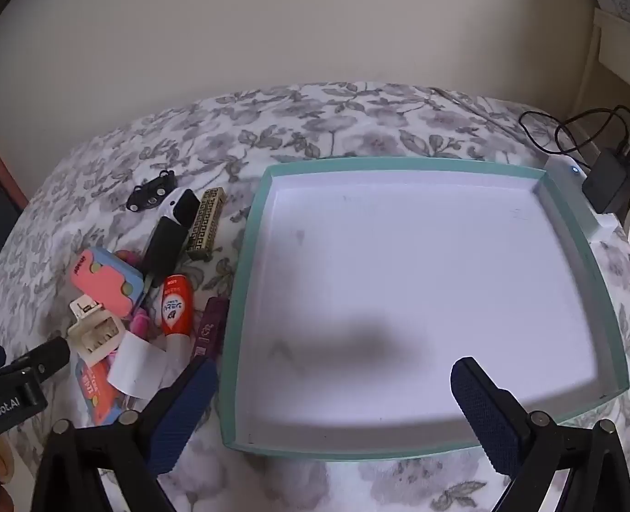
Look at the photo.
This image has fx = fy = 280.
Input: Depth of the point at (189, 375) from the viewer? Report lengths in meters. A rough figure will do.
Output: Approx. 0.08 meters.
Input: Between the teal tray at (243, 273) and the point at (560, 193), how far is it? Report lengths in meters. A rough figure will do.
Output: Approx. 0.30 meters.
Input: What's the depth to the teal tray at (243, 273)? Report lengths in meters. A rough figure will do.
Output: Approx. 0.19 meters.
Input: Give me the direct distance from the point at (317, 47) to the point at (104, 382). Report lengths in meters. A rough figure will do.
Output: Approx. 0.53 meters.
Input: Camera distance of the point at (328, 340)? Report lengths in meters. A rough figure will do.
Output: Approx. 0.18 meters.
Input: How far away from the viewer does the point at (417, 468) sit? Report lengths in meters. A rough figure will do.
Output: Approx. 0.13 meters.
Input: Distance of the point at (347, 166) from camera < 0.36 meters? Yes or no?
Output: Yes.
Input: camera-to-point at (317, 47) minus camera-to-point at (560, 193)? Report lengths in meters. A rough figure will do.
Output: Approx. 0.19 meters.
